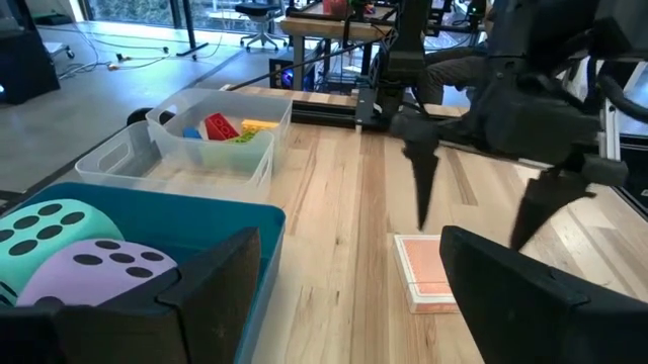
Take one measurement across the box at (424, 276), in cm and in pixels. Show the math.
Actual size ≈ 8.7 cm
Edges: (414, 235), (434, 313)
Apparent size = √((434 - 414)² + (313 - 235)²) = 81 px
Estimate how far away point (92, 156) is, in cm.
37.1
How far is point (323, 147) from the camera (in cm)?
58.6
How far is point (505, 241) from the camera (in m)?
0.407
